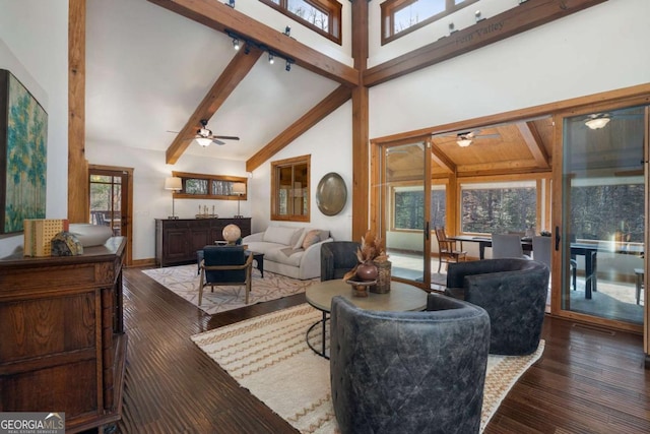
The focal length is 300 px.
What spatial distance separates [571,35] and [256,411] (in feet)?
15.6

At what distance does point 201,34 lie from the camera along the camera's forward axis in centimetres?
418

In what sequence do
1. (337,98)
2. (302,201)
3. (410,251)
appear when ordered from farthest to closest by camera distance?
(302,201), (337,98), (410,251)

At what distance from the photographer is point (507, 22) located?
3.62 metres

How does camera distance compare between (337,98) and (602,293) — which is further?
(337,98)

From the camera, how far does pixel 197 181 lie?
7492mm

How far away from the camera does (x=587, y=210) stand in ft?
11.0

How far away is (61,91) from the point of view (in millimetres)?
2361

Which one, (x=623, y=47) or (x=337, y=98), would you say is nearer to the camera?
(x=623, y=47)

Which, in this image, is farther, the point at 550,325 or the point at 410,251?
the point at 410,251

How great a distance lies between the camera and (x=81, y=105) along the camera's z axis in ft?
8.28

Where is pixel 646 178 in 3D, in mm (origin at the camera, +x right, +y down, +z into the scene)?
(2724, -327, 2502)

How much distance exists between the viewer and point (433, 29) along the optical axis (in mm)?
4395

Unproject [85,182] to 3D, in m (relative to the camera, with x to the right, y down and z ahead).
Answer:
(-2.01, -0.29, 2.48)

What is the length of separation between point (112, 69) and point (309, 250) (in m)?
4.12

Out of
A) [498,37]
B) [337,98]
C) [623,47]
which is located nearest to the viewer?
[623,47]

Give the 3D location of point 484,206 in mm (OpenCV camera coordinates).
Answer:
(4241, -269, 7828)

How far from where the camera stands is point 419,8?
461 centimetres

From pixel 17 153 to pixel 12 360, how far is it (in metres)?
1.06

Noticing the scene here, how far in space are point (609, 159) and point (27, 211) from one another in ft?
16.9

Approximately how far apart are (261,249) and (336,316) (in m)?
4.68

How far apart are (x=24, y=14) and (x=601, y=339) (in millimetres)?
5251

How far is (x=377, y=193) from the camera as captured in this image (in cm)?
529
